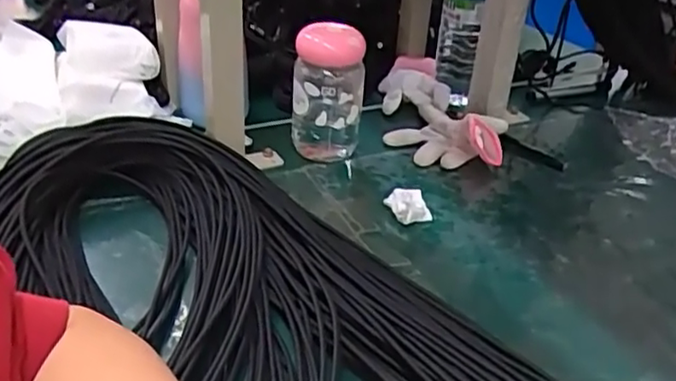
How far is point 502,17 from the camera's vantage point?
71.4 centimetres

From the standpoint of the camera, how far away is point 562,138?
796 millimetres

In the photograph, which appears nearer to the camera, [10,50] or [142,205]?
[142,205]

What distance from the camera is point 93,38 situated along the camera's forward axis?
0.749m

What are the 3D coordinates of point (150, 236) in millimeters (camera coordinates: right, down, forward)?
(-156, 38, 535)

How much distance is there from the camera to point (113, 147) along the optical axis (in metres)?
0.584

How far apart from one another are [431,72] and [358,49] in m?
0.237

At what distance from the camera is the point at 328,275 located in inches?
19.02

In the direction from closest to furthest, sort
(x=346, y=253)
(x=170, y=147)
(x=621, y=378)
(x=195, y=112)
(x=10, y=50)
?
(x=621, y=378), (x=346, y=253), (x=170, y=147), (x=195, y=112), (x=10, y=50)

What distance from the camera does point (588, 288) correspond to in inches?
20.95

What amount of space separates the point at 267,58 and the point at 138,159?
0.262 m

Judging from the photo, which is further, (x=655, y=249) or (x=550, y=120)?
(x=550, y=120)

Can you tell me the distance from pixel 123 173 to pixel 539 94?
20.69 inches

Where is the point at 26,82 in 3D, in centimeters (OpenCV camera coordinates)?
(-38.1, -13.2, 78.6)

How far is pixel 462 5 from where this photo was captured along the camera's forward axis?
0.737m

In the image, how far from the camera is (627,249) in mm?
588

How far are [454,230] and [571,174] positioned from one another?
0.645 feet

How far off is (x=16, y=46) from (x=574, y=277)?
680 mm

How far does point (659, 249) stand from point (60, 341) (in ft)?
1.680

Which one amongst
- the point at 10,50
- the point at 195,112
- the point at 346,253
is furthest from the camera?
the point at 10,50

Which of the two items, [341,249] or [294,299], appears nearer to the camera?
[294,299]

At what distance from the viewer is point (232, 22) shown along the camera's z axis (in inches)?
21.99

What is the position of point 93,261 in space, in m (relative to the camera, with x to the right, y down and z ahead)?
(-0.192, 0.056, 0.505)
